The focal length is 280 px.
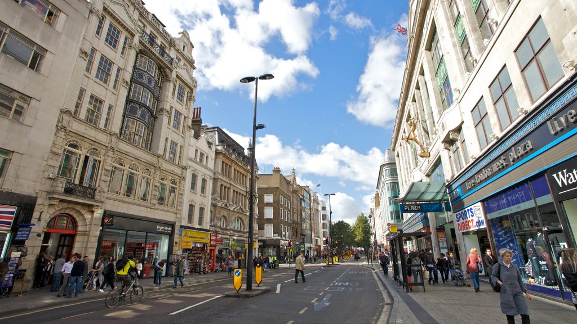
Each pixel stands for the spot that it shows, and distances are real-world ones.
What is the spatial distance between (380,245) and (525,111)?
66.8 metres

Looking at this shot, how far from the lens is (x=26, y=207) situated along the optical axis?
1481cm

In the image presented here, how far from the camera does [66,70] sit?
58.1ft

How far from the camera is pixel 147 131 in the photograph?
81.7ft

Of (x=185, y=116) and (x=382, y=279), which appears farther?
(x=185, y=116)

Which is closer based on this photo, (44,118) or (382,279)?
(44,118)

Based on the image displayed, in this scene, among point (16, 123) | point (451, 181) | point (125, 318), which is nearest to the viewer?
point (125, 318)

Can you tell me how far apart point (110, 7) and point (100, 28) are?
2.12m

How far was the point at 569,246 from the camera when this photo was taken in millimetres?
8023

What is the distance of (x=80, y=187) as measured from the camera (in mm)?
17719

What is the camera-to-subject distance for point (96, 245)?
18.5m

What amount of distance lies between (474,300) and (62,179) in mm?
21679

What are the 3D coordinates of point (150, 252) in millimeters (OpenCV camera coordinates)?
(-11644, 7644, 23406)

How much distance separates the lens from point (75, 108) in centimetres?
1830

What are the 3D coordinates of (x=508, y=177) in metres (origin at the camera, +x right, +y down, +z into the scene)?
(8.95, 0.63, 11.27)

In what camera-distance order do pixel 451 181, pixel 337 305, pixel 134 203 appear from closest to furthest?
1. pixel 337 305
2. pixel 451 181
3. pixel 134 203

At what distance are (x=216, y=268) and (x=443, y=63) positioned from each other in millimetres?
29899

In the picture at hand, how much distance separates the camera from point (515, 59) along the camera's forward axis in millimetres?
10352

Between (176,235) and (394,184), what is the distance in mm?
45229

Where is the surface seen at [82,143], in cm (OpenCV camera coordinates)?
(-1368, -125, 1839)

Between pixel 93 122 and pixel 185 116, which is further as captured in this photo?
pixel 185 116

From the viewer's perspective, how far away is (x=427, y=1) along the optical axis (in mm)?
20078

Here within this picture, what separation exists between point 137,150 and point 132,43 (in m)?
9.13
